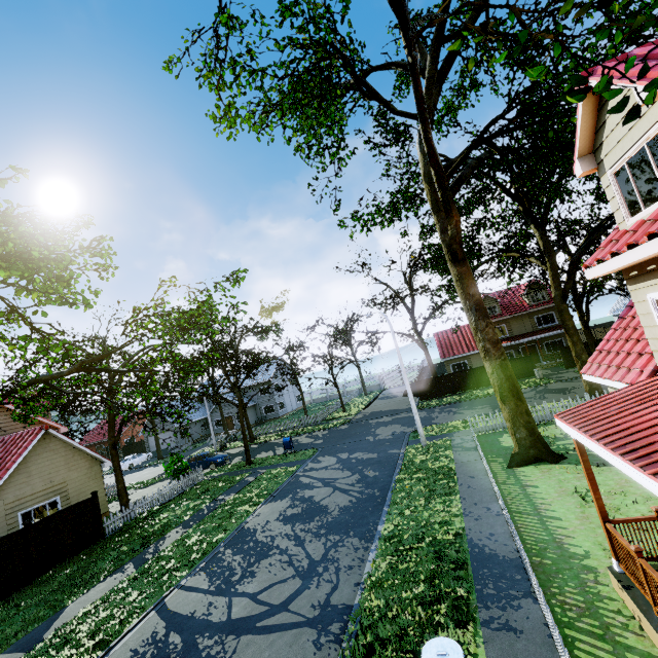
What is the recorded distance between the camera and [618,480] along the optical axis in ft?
33.7

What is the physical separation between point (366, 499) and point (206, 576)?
22.0 ft

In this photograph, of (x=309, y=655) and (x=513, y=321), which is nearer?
(x=309, y=655)

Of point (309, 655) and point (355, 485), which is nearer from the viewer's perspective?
point (309, 655)

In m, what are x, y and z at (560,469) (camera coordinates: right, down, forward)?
(8.45, 5.12, 11.99)

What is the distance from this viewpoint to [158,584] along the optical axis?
11.6 m

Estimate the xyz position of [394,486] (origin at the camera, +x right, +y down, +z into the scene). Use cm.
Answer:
(294, 710, 1480)

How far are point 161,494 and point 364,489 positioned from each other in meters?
13.9

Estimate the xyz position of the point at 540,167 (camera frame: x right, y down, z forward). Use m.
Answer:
(11.66, -8.94, 18.16)

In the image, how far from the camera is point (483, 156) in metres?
17.3

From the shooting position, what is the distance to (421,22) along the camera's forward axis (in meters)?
8.10

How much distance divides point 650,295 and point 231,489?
70.9 feet

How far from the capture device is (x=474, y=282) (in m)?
15.0

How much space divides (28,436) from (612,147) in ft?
90.7

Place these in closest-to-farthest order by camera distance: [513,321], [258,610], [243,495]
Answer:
1. [258,610]
2. [243,495]
3. [513,321]

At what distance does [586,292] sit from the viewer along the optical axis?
2339cm

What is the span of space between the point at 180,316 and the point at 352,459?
1564 cm

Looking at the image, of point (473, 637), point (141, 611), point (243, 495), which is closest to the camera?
point (473, 637)

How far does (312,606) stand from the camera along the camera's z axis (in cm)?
864

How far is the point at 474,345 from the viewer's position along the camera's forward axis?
128ft

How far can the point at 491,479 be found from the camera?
37.1ft

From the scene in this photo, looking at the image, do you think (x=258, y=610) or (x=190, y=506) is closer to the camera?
(x=258, y=610)

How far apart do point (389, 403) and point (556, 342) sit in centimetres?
1948
